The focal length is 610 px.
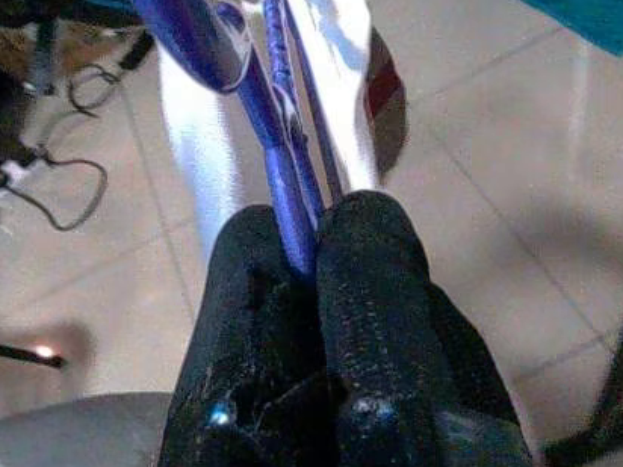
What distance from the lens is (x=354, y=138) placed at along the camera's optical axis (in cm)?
13.9

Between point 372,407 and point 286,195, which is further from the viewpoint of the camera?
point 286,195

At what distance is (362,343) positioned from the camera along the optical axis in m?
0.063

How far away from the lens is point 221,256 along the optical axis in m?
0.080

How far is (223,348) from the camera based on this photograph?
66mm

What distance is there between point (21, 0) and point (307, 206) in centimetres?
24.8

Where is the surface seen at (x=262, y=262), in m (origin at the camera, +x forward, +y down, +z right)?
(0.077, 0.003, -0.006)

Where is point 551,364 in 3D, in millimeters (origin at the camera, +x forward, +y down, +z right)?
(887, 179, 330)

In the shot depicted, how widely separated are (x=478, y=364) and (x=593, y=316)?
3.061 feet

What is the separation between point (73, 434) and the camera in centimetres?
43.9

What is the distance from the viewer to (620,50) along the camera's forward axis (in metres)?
1.077

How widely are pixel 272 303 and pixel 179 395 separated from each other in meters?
0.014

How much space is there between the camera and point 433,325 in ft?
0.219

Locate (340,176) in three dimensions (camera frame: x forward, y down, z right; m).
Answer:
(0.135, -0.013, 0.006)

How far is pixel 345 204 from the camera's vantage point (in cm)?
8.5

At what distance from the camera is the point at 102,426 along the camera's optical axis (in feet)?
1.509
